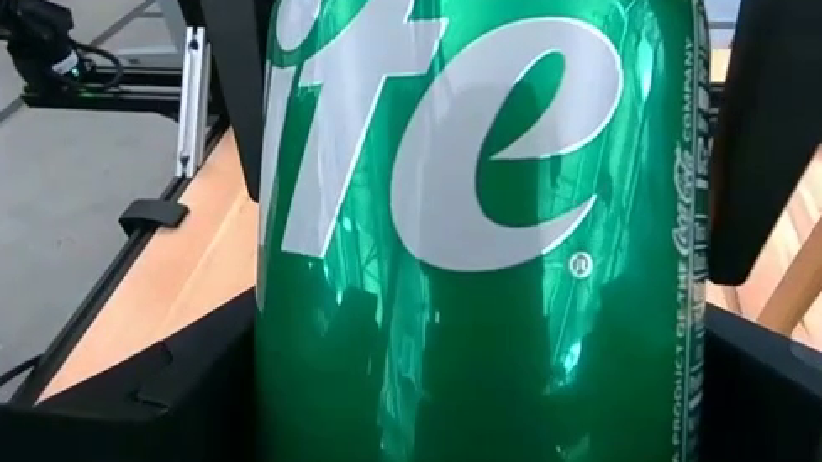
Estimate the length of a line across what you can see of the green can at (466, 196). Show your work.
Actual size ≈ 5.5 cm
Opposite edges: (263, 196), (705, 196)
Size in pixels = 705 - 263 = 442 px
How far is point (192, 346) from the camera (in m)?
0.074
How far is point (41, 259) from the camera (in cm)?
155.0
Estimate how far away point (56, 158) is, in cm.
191.3
